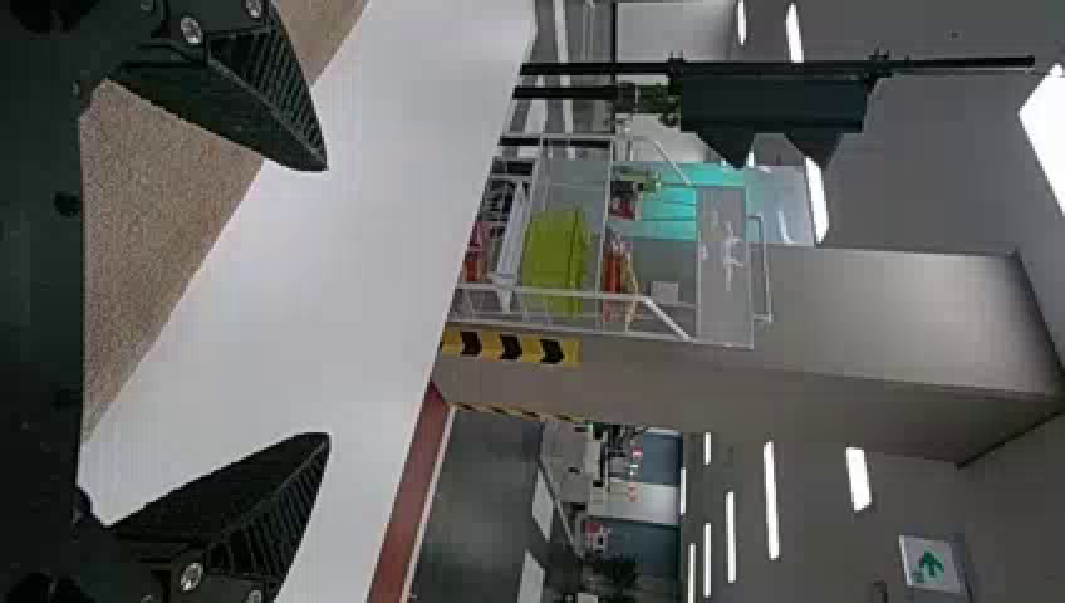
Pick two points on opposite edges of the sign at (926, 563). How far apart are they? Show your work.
True size ~ 24.5 cm
Endpoints: (902, 560), (956, 568)
Size in the image = sqrt((956 - 902)**2 + (568 - 560)**2) = 55 px
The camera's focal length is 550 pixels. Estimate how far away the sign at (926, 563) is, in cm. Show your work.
Distance = focal length * true size / size in the image = 550 * 24.5 / 55 = 245.0 cm
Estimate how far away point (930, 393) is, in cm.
219.1
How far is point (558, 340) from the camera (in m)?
2.434
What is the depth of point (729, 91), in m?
2.216
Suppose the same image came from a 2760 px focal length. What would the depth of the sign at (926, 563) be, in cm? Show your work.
Distance = focal length * true size / size in the image = 2760 * 24.5 / 55 = 1229.5 cm
